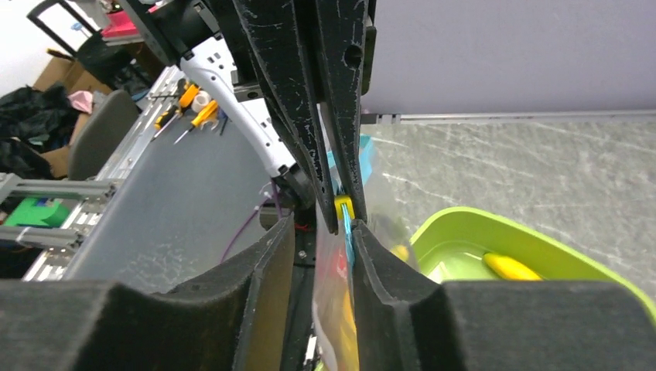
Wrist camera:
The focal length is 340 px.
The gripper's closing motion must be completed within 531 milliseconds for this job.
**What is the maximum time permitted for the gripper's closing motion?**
531 milliseconds.

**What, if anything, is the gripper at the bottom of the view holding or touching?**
It appears to be pinching the blue edge of a clear plastic bag.

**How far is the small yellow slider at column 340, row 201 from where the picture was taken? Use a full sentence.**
The camera depth at the small yellow slider at column 340, row 201 is 0.158 meters.

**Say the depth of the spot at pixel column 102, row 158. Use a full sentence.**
From the lens, the spot at pixel column 102, row 158 is about 0.948 meters away.

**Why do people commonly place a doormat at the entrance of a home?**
A doormat allows people to wipe dirt and moisture from their shoes before entering.

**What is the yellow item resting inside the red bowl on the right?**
The bowl on the right is lime green rather than red, and it contains a yellow, elongated object.

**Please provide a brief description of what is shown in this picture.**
Dark gripper fingers and a second black gripper meet at a clear plastic bag with a blue top edge and a small yellow piece, beside a bowl on a grey surface, with a white robot arm and hand tools in the background.

